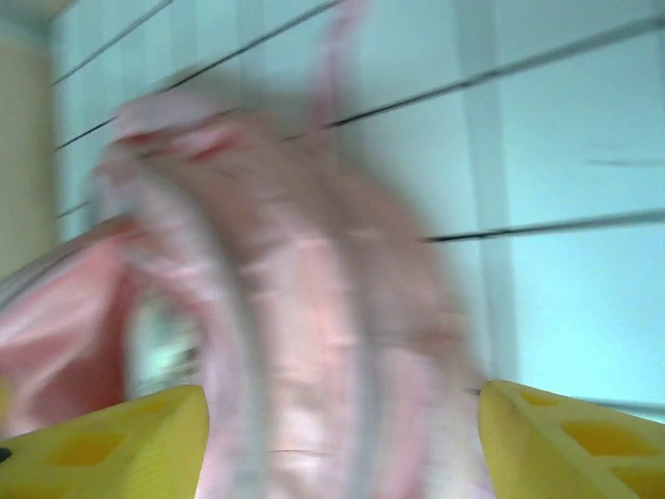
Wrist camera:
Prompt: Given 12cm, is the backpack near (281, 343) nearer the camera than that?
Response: no

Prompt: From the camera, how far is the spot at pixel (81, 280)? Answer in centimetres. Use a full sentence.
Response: The range from the camera to the spot at pixel (81, 280) is 25cm.

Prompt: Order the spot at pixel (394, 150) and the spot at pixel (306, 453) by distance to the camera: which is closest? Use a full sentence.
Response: Out of the spot at pixel (394, 150) and the spot at pixel (306, 453), closest to the camera is the spot at pixel (306, 453).

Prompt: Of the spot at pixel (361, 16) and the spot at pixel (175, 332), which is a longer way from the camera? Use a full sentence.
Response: Between the spot at pixel (175, 332) and the spot at pixel (361, 16), the one that lies farther from the camera is the spot at pixel (361, 16).

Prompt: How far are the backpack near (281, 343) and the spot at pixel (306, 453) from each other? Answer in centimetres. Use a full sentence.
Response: The straight-line distance between the backpack near (281, 343) and the spot at pixel (306, 453) is 7cm.

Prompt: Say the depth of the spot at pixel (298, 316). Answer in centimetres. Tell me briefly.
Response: The depth of the spot at pixel (298, 316) is 21cm.

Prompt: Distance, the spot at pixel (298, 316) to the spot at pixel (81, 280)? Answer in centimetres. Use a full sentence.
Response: Between the spot at pixel (298, 316) and the spot at pixel (81, 280), the distance is 14cm.

